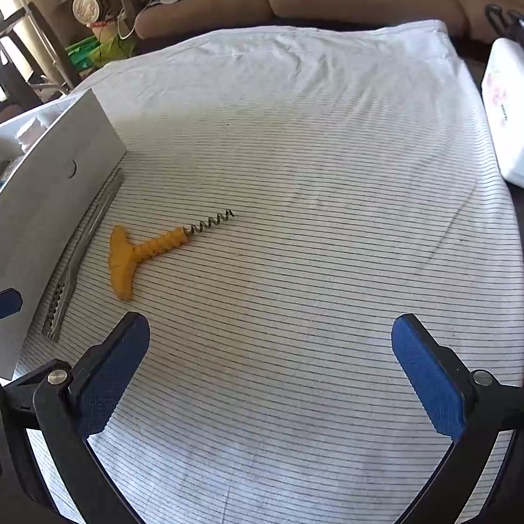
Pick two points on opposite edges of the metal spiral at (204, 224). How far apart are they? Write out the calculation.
Real size ≈ 4.6 cm
Opposite edges: (184, 233), (232, 212)
Size in the image = √((232 - 184)² + (233 - 212)²) = 52 px
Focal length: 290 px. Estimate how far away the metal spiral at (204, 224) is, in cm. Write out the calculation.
Distance from the camera = focal length × real size / size in the image = 290 × 4.6 / 52 = 25.7 cm
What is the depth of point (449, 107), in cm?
27.5
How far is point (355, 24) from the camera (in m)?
0.717
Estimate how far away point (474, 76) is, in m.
0.305
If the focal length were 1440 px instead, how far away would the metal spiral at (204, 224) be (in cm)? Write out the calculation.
Distance from the camera = focal length × real size / size in the image = 1440 × 4.6 / 52 = 127.4 cm
